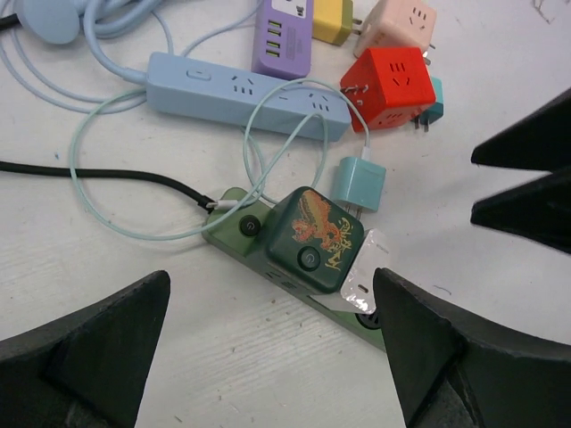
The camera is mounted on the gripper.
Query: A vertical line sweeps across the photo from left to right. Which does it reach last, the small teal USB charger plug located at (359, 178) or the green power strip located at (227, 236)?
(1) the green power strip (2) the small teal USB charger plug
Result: 2
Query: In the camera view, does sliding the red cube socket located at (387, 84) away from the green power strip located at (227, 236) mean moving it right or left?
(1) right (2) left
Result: 1
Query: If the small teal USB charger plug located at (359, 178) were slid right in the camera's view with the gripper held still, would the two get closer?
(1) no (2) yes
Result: 1
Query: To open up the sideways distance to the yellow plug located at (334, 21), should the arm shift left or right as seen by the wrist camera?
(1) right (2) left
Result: 2
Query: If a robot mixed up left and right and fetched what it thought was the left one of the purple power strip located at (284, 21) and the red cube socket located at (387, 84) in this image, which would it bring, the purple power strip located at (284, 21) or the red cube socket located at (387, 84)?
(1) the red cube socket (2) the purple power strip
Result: 1
